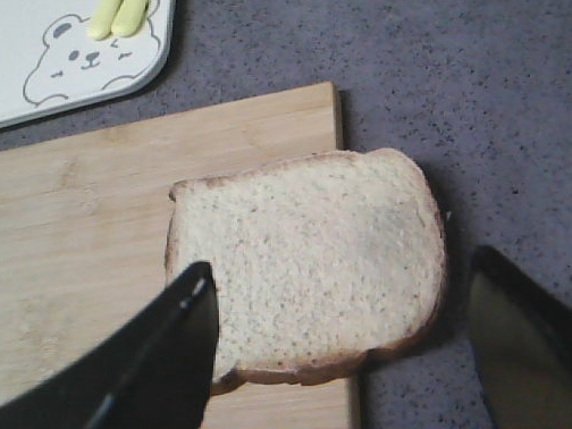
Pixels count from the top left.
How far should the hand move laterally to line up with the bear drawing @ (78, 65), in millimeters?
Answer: 202 mm to the left or so.
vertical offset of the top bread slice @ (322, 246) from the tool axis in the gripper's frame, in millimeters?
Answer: Move the gripper 67 mm down.
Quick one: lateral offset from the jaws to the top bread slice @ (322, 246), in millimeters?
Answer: Best guess: 10 mm to the left.
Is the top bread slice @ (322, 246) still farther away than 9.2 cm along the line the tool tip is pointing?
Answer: Yes
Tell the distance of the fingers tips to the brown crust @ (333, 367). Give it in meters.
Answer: It's 0.134 m.
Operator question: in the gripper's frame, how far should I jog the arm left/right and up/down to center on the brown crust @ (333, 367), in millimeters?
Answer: The gripper should go 5 mm to the left and 100 mm down.
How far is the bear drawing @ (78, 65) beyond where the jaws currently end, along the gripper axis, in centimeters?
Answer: The bear drawing @ (78, 65): 32.4 cm.
